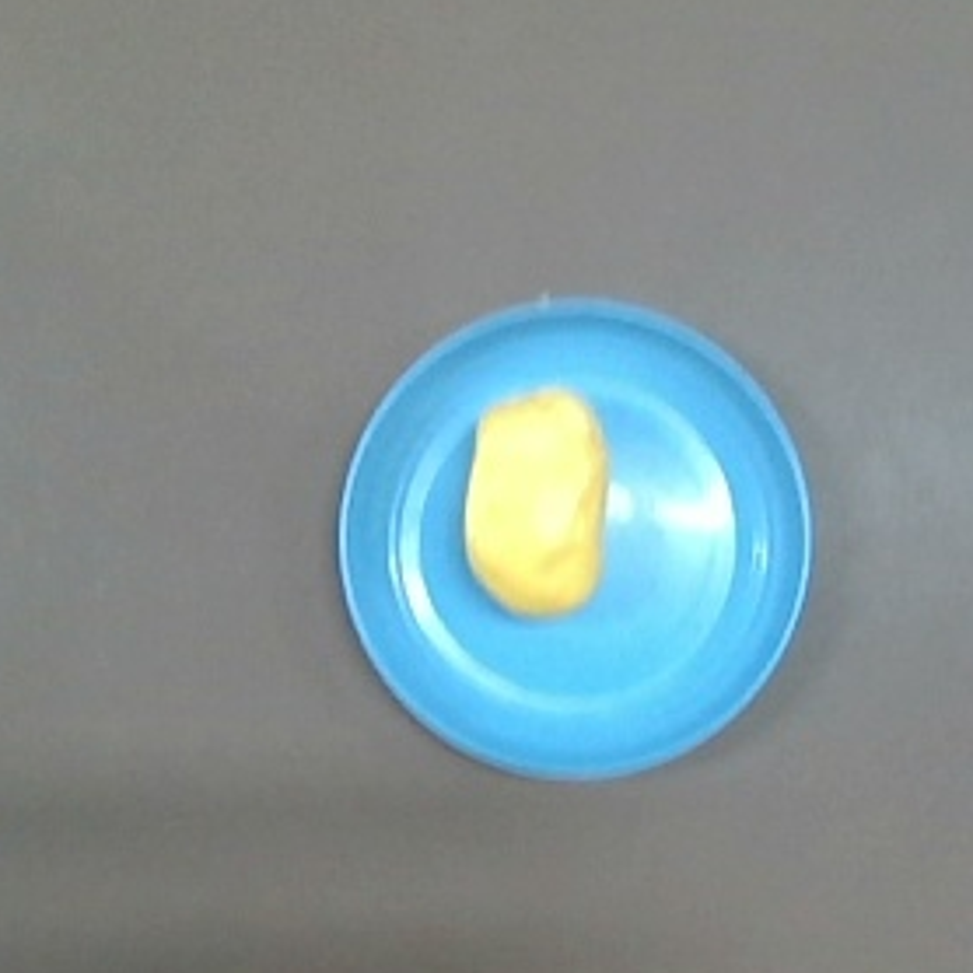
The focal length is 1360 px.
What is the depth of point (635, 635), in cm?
58.7
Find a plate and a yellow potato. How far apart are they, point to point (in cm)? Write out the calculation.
Plate: at (614, 687), depth ~ 58.7 cm
Yellow potato: at (537, 502), depth ~ 54.6 cm
Offset across the image ~ 8.0 cm
Depth offset = 58.7 - 54.6 = 4.1 cm
Distance = sqrt(offset across the image**2 + depth offset**2) = sqrt(8.0**2 + 4.1**2) = 9.0 cm
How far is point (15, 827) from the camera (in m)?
0.600
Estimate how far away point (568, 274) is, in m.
0.581
